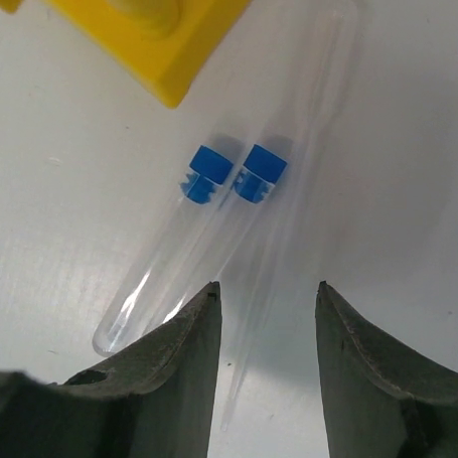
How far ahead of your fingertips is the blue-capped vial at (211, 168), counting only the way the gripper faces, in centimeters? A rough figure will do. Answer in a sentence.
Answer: Ignoring sideways offset, the blue-capped vial at (211, 168) is ahead of the fingertips along the tool axis by 3 centimeters.
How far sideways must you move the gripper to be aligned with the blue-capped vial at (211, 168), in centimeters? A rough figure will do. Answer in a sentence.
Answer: The off-center distance of the blue-capped vial at (211, 168) from the gripper centerline is 2 centimeters left.
